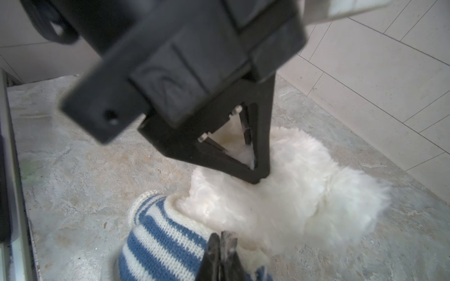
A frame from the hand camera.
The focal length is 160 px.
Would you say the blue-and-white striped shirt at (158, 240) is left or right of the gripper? left
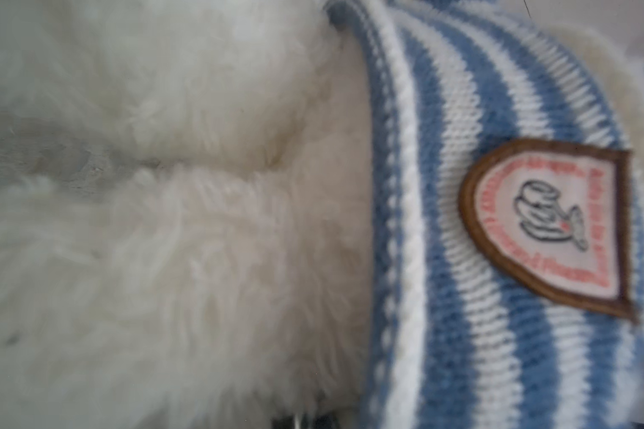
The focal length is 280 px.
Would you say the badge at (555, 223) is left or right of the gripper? right
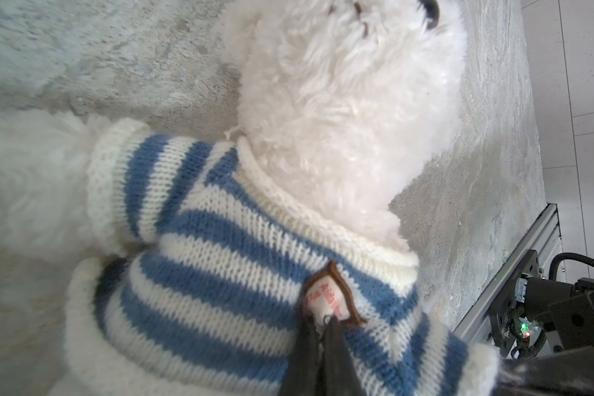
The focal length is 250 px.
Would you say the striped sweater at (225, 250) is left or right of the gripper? left
